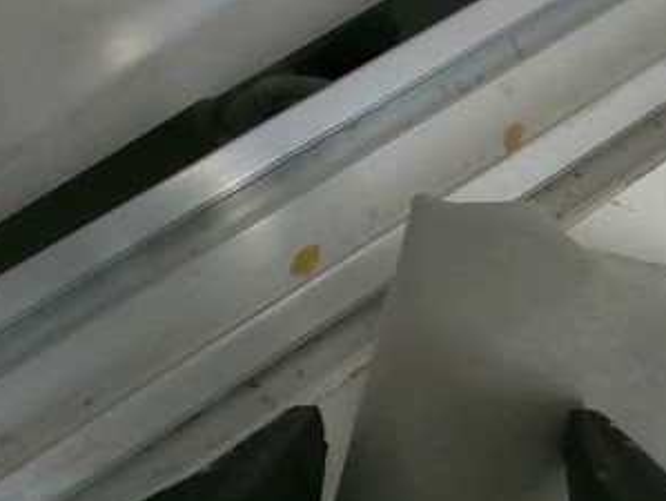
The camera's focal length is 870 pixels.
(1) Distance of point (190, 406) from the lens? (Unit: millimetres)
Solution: 166 millimetres
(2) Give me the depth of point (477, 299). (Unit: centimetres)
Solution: 14.5 centimetres
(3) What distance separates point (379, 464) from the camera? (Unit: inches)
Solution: 5.6 inches
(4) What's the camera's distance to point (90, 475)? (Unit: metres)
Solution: 0.163 metres
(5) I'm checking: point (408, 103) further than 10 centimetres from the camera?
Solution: yes
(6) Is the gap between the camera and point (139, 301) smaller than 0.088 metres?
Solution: no
